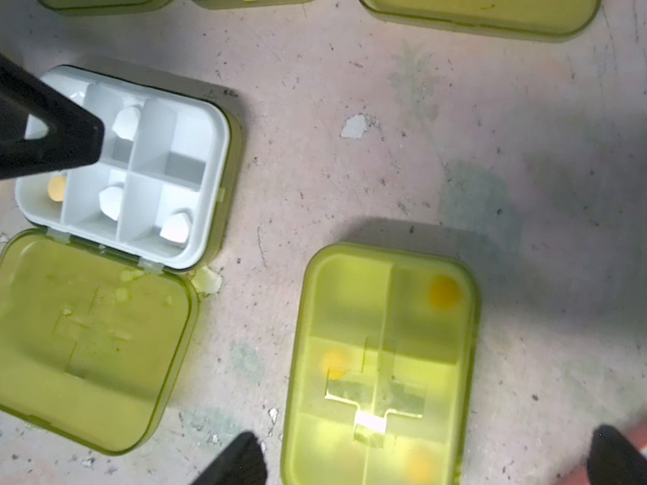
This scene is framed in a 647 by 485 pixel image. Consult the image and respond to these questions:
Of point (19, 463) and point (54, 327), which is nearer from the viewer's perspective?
point (54, 327)

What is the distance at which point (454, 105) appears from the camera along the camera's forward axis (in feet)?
0.533

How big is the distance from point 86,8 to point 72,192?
84mm

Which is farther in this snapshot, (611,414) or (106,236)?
(106,236)

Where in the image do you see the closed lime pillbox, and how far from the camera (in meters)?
(382, 390), 0.157 meters

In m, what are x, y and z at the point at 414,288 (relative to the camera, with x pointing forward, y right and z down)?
(0.152, 0.035, 0.016)

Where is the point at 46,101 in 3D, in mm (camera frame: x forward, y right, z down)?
(150, -85, -43)

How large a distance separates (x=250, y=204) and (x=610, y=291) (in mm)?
156

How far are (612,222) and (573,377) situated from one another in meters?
0.060

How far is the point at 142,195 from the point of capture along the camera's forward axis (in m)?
0.212

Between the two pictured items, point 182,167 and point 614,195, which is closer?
point 614,195

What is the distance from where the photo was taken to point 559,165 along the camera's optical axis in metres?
0.148

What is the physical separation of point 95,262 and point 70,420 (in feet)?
0.215

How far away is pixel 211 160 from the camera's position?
19.1cm

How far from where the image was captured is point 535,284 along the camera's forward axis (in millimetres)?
154

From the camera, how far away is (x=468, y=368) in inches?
5.80

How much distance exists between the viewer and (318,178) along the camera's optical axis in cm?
18.5

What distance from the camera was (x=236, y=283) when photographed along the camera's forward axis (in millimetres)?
201
